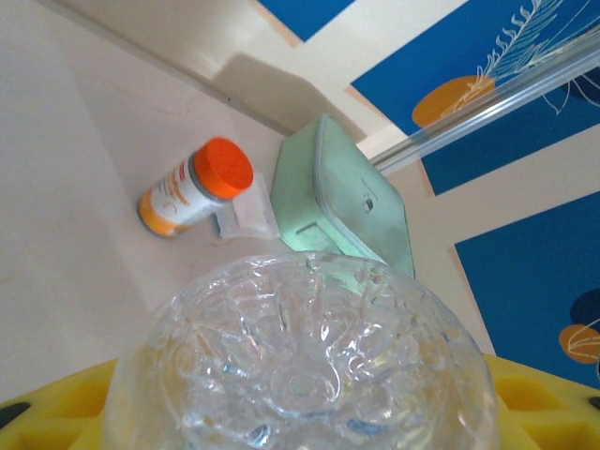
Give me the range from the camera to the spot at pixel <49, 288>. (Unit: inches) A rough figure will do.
10 in
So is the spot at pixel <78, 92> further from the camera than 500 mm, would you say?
no
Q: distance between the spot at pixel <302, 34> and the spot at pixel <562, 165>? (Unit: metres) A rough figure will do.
0.52 m
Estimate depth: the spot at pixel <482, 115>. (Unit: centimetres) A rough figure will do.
73 cm
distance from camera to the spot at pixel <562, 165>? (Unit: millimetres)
659 mm
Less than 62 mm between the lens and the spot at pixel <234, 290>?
no
